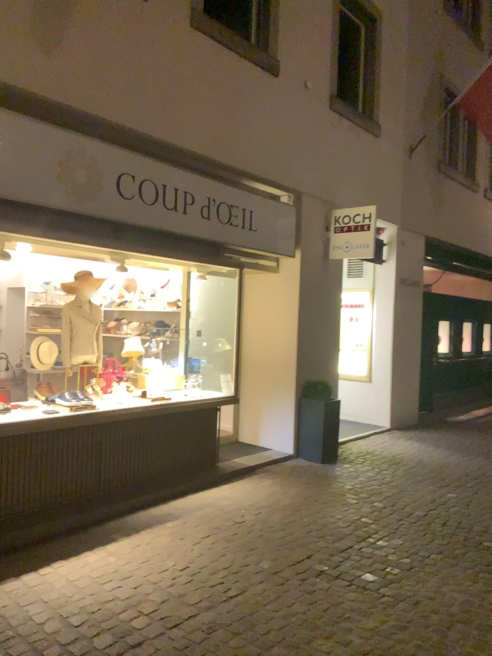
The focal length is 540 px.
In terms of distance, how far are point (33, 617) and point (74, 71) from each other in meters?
3.60

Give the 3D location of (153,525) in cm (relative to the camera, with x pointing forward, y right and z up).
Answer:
(416, -70, -156)

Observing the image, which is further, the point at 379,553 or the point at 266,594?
the point at 379,553

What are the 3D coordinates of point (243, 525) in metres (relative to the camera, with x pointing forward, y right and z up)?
(4.25, -0.01, -1.59)

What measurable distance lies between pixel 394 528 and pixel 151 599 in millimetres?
2072

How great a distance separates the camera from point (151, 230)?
15.5 feet

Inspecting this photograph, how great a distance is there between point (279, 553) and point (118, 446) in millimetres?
1747

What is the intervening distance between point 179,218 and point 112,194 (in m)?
0.73

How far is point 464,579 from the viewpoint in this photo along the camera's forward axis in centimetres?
342

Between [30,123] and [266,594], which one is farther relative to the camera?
[30,123]

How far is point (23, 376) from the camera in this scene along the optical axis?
15.8 ft

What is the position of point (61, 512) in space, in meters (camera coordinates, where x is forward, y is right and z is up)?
(4.20, -1.41, -1.48)

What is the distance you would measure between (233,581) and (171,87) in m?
3.89

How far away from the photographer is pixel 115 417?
4.64m

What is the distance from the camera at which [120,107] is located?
4.35m

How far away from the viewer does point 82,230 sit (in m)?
4.28

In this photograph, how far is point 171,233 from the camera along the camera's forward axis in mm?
4891

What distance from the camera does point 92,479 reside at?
464 centimetres

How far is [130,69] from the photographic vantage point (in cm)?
439

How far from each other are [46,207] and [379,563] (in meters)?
3.40
